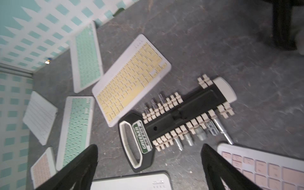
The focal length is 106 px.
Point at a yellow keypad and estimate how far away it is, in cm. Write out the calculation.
Pixel: (130, 78)
Edge pixels: (99, 107), (157, 49)
Span in the image = √((157 - 99)² + (107 - 49)²) = 82 px
Physical span ≈ 25.0 cm
Distance from the camera = focal length · physical span / span in the image = 106 · 25.0 / 82 = 32.3 cm
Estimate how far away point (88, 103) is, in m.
0.37
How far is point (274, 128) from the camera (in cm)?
18.9
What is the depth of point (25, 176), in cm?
50.1
